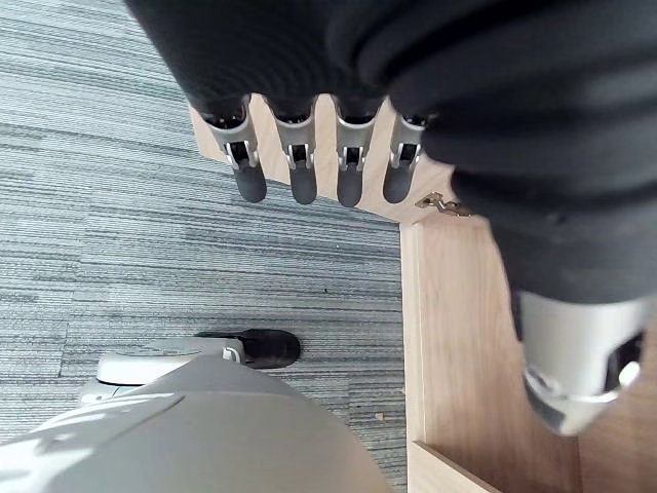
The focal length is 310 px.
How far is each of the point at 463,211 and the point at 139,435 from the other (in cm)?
54.9

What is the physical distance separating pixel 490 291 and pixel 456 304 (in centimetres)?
8.8

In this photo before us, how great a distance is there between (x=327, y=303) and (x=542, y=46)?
591mm

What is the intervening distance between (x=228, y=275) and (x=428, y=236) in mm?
396

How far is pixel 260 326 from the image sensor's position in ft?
1.863

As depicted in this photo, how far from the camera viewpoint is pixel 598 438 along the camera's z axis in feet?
1.951

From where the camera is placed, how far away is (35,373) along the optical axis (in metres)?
0.461

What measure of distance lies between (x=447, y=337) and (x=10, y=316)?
0.721m

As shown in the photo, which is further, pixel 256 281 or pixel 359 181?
pixel 256 281

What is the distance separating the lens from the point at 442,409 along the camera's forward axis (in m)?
0.569

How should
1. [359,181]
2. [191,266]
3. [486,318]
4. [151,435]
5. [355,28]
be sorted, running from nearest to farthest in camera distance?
[355,28] < [151,435] < [359,181] < [191,266] < [486,318]

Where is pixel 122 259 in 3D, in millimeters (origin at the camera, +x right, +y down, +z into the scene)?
(-364, 5, 528)

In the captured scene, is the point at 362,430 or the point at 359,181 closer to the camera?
the point at 359,181

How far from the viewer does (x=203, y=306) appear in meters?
0.548

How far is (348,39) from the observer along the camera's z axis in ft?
0.159

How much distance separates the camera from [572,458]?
2.023ft

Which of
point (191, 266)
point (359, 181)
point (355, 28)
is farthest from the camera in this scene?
point (191, 266)

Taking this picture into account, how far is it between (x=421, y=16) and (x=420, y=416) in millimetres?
636

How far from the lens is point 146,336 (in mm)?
513

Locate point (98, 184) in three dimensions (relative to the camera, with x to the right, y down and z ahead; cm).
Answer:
(-41.5, -12.5, 54.1)

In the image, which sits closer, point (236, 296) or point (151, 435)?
point (151, 435)

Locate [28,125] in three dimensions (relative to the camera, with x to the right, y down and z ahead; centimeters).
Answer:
(-53.1, -22.4, 52.9)

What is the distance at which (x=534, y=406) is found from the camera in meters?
0.065
